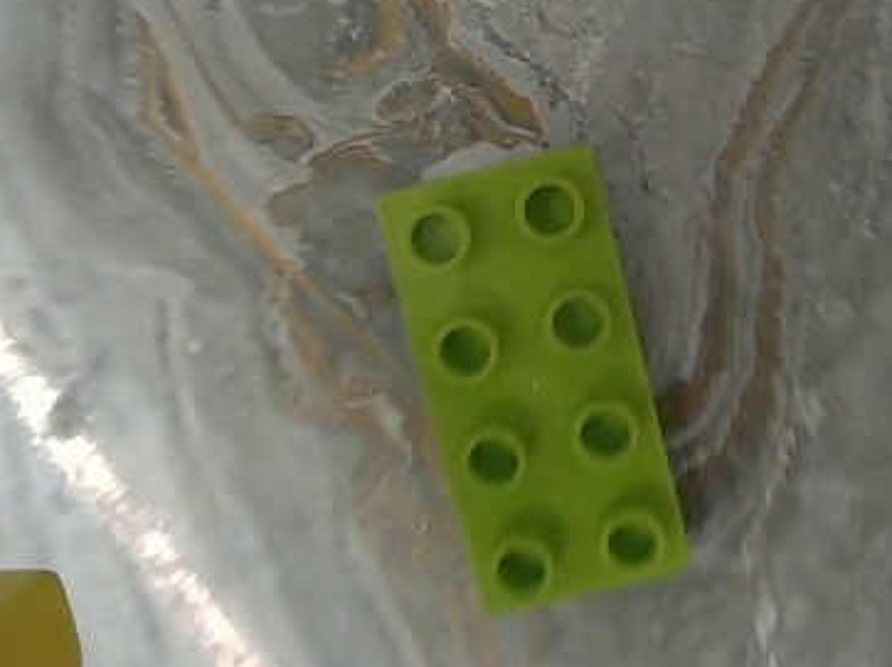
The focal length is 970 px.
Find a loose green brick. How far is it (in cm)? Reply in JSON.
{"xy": [531, 372], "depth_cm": 13.6}
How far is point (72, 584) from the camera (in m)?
0.15
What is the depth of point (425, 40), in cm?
14.4
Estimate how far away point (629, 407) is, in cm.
13.6
